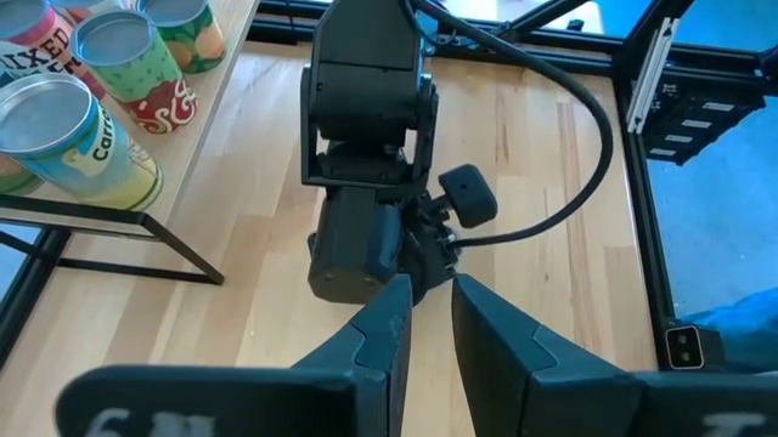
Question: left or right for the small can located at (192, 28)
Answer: left

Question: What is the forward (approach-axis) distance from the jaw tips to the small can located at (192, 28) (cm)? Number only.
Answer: 30.9

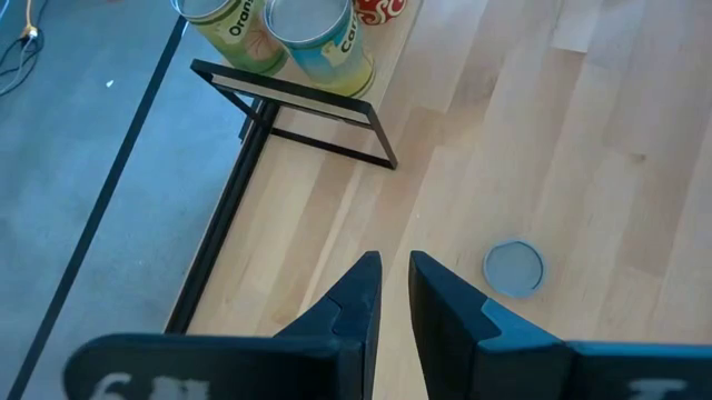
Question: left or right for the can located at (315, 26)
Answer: left

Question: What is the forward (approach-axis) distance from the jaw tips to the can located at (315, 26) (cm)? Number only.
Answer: 20.3

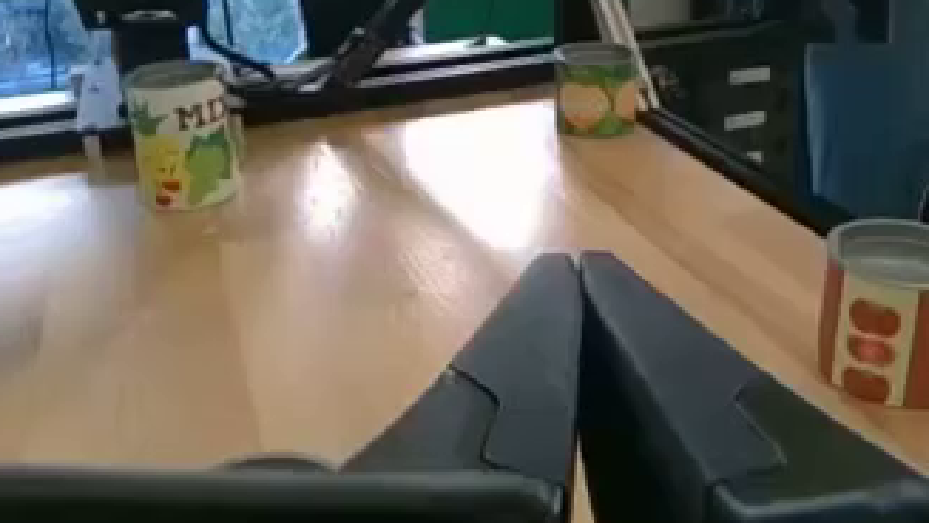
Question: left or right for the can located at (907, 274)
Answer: right

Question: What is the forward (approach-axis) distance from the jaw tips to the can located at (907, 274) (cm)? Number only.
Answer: 25.3

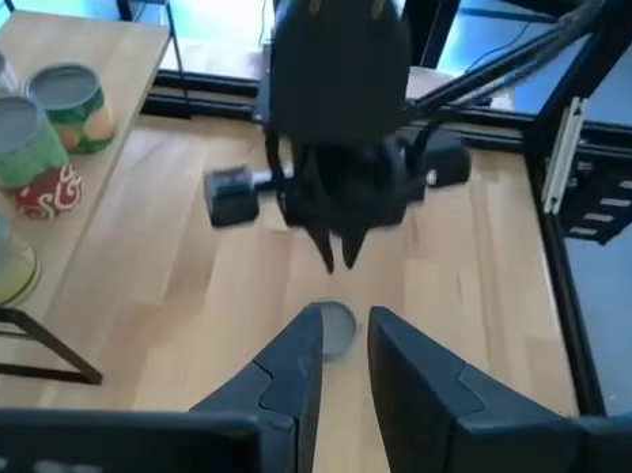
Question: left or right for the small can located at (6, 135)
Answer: left

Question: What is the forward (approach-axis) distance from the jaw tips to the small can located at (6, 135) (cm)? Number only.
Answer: 24.8

